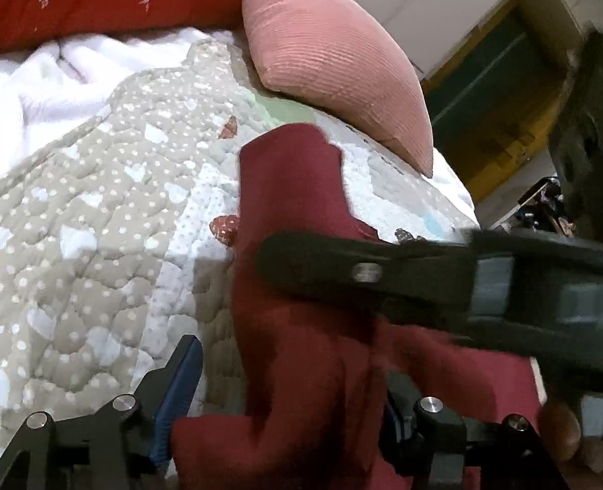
- In three-dimensional space, how far apart are the dark red garment @ (296, 343) and the beige quilted blanket @ (68, 262) (centimeters)? Roughly is fine. Reply in plain English.
- It's about 9 centimeters.
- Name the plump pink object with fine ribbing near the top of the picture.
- a pillow or cushion
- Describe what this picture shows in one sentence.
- Black gripper parts are around a bunched dark red cloth on a beige patterned quilt, with a pink pillow behind it.
- How far into the scene is the beige quilted blanket @ (68, 262), counting from the camera (centimeters)? Roughly is fine. Reply in plain English.
- It's about 10 centimeters away.
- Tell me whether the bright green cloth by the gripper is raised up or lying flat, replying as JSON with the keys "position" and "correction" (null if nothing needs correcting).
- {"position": "raised up", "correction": "the cloth by the gripper is dark red, not bright green"}
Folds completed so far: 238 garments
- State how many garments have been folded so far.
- 238 garments
